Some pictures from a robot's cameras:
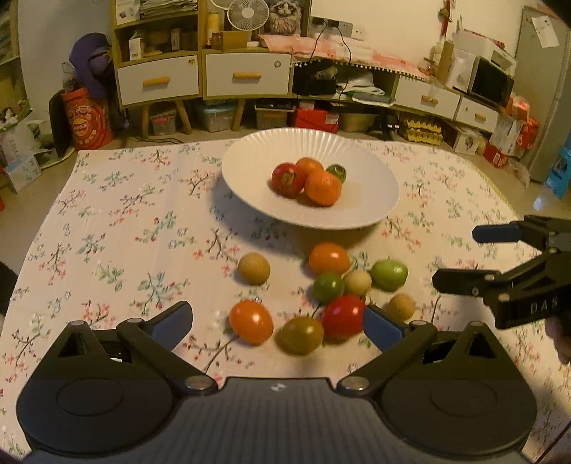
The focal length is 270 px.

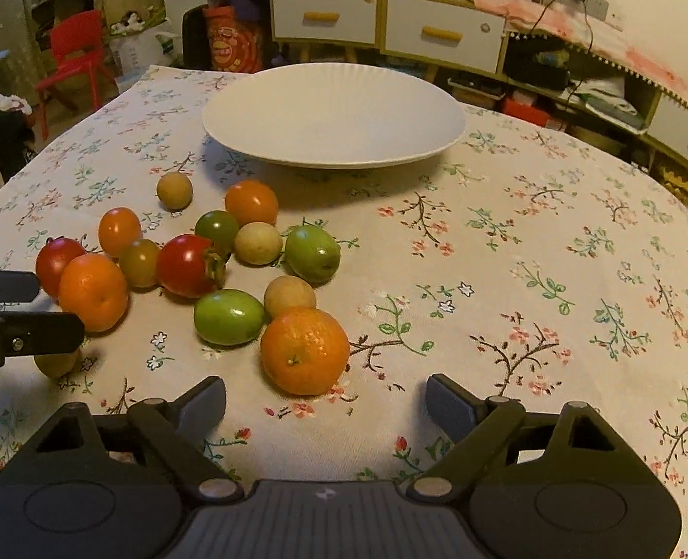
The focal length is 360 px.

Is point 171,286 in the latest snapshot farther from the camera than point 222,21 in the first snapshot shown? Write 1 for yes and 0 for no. 0
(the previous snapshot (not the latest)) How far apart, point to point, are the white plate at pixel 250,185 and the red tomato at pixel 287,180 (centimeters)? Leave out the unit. 4.1
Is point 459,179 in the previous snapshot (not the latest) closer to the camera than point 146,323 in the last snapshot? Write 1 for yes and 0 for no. 0
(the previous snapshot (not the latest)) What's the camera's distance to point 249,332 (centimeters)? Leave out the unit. 18.7
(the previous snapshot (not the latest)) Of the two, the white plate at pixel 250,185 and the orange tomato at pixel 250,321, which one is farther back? white plate
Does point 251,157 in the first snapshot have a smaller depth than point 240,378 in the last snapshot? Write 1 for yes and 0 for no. 0
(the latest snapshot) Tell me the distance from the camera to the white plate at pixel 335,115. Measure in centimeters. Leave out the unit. 31.8
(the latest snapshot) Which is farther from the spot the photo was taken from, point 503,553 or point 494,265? point 494,265
